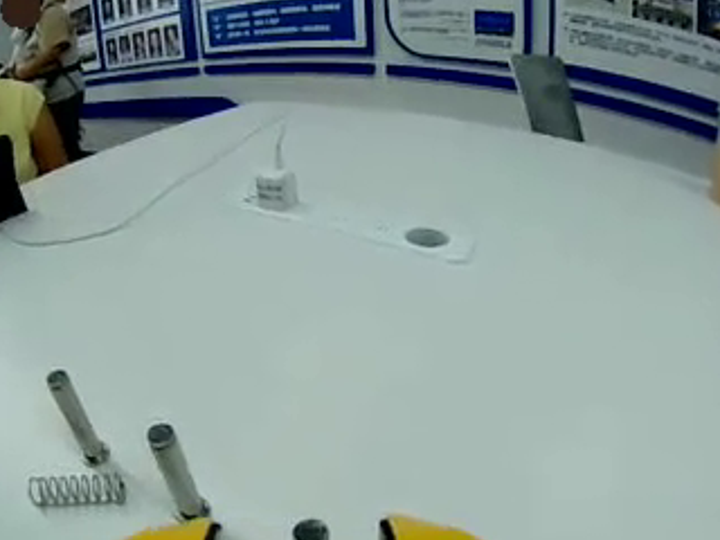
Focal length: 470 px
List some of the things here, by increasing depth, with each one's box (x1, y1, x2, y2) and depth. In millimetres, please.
- metal cylindrical pin: [146, 423, 209, 520]; 173 mm
- metal cylindrical pin: [47, 369, 110, 466]; 202 mm
- metal spring: [27, 472, 126, 508]; 215 mm
- white power adapter: [254, 166, 299, 212]; 489 mm
- gray chair: [508, 54, 585, 142]; 961 mm

